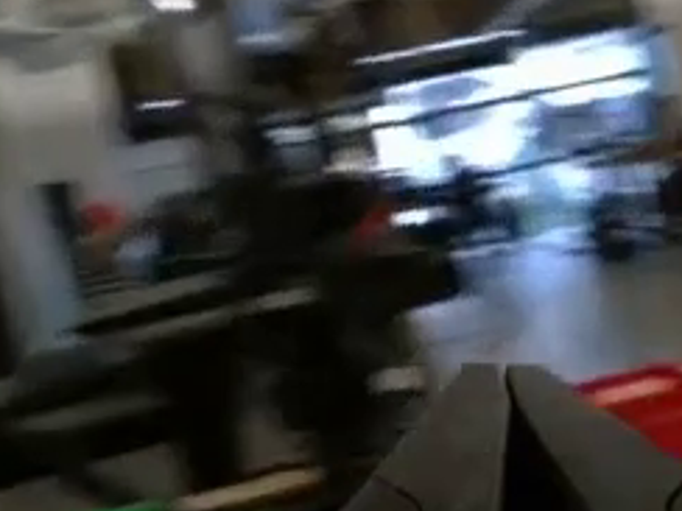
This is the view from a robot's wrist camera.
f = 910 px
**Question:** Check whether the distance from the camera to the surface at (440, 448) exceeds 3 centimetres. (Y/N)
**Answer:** Y

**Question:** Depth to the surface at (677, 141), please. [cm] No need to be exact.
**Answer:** 485 centimetres

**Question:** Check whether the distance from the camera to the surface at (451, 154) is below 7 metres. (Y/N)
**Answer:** Y

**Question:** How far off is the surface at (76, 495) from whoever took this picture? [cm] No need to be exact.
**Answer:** 89 centimetres

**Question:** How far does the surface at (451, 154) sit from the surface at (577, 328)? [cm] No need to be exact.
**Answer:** 132 centimetres

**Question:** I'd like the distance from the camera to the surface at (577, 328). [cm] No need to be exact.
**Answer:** 411 centimetres

